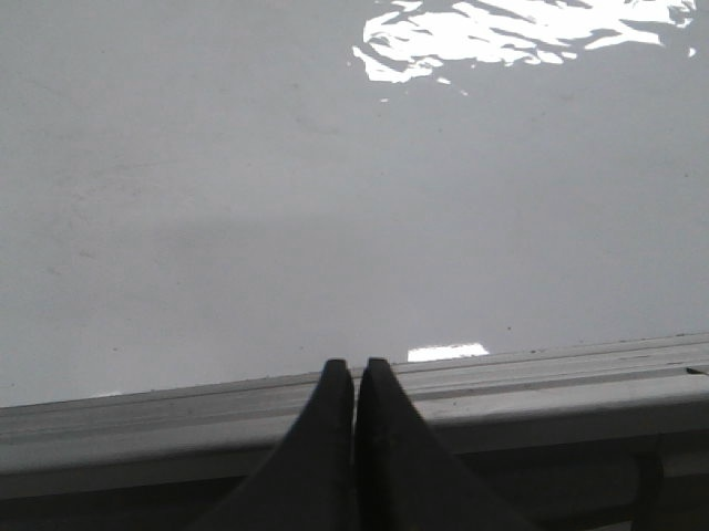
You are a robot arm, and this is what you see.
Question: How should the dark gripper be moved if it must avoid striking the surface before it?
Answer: Slowly, with clearance above the surface.

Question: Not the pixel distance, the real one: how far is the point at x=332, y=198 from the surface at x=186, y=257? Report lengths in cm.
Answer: 5.2 centimetres

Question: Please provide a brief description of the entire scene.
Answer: A broad, pale surface with small dark specks and faint marks occupies most of the view, with bright reflections near the top. A ridged edge runs across the lower part, with a darker area beneath it. The dark fingers of a gripper extend upwards from the bottom centre, and no loose items are evident on the surface.

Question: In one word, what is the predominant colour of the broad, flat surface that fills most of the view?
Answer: White

